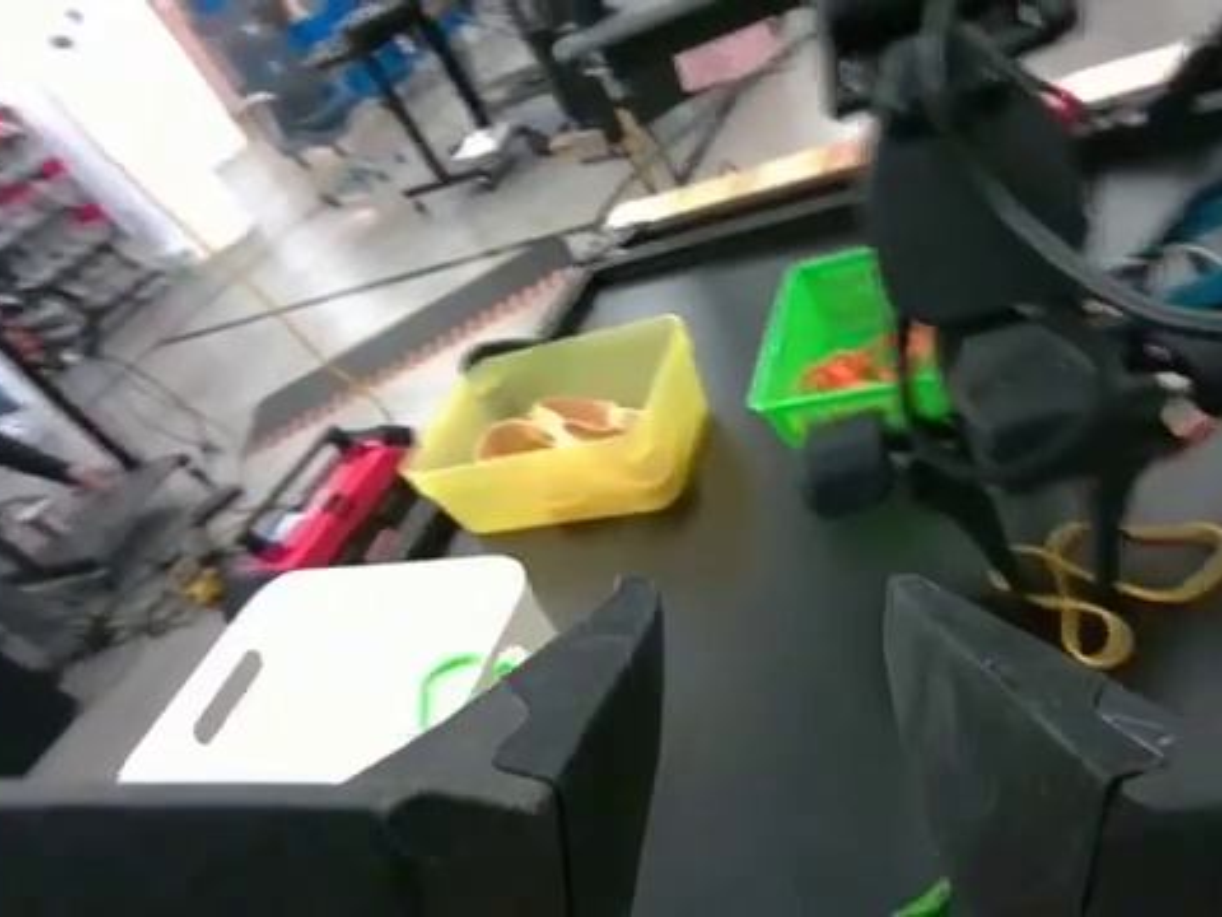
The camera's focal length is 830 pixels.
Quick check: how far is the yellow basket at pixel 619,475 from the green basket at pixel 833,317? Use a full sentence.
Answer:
The yellow basket at pixel 619,475 and the green basket at pixel 833,317 sit about 0.185 meters from each other.
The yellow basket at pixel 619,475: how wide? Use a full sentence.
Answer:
The physical width of the yellow basket at pixel 619,475 comes out to 0.207 meters.
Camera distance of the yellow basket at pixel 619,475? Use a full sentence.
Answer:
Along the camera's viewing axis, the yellow basket at pixel 619,475 is 0.500 meters out.
